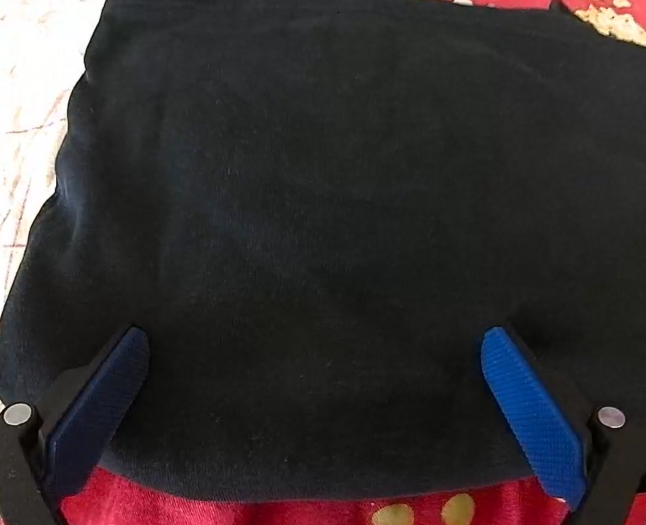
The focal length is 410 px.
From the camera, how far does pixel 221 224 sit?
4.73 inches

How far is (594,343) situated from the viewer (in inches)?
4.27

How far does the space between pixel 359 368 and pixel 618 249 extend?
3.97 inches

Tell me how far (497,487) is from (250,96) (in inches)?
6.28

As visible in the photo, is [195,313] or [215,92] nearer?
[195,313]

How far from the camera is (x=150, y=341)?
0.349 ft

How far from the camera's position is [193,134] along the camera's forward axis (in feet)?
0.430

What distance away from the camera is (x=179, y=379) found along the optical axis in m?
0.104

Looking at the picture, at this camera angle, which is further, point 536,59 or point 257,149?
point 536,59

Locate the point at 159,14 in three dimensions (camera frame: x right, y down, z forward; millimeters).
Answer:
(-77, -115, 157)

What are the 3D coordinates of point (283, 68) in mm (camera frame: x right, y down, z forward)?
(-15, -74, 145)

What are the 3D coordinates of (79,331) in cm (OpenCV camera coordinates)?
(-7.0, 2.2, 10.4)

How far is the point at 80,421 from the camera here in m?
0.071

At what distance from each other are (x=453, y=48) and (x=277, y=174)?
0.102m

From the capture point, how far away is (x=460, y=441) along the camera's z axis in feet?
0.328

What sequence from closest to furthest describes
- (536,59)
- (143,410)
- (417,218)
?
(143,410) < (417,218) < (536,59)

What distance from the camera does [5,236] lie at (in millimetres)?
162

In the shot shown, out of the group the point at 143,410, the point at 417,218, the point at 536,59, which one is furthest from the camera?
the point at 536,59

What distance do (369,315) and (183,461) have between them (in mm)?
65

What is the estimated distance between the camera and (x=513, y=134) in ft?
0.446

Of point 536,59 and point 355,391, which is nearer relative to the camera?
point 355,391
